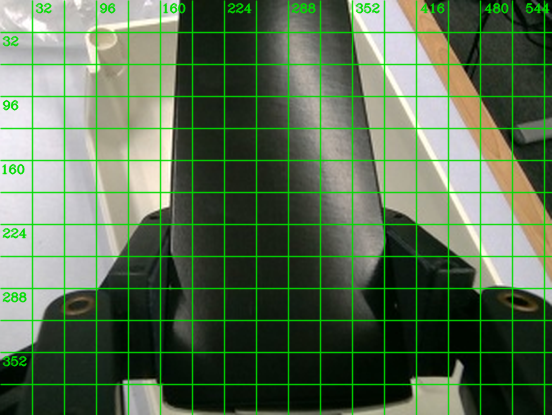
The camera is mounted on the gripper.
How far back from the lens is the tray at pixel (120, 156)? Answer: 28.0 cm
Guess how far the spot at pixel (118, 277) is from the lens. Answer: 6.6 cm
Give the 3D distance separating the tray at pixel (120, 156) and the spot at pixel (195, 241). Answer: 22.8 cm
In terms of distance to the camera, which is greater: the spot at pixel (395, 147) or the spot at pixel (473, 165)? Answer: The spot at pixel (473, 165)
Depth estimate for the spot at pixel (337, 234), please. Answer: 8.6 cm
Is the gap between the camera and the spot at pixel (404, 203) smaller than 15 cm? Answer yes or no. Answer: No
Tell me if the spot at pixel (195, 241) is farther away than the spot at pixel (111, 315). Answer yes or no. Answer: Yes
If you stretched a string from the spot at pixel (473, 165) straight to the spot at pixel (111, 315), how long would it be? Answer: 38.0 cm
